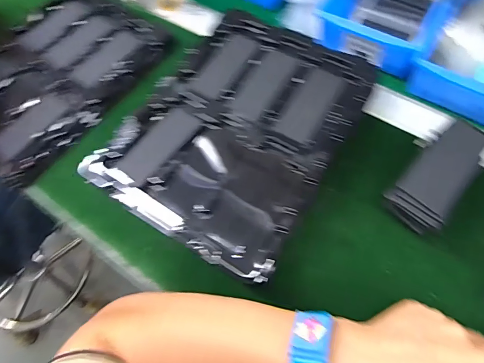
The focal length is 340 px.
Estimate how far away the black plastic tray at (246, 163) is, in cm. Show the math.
Edge pixels: (281, 28), (167, 236)
True size ≈ 27.2 cm
Apparent size = √((281 − 167)² + (236 − 28)²) = 237 px
Distance from the camera = focal length × true size / apparent size = 340 × 27.2 / 237 = 39.0 cm
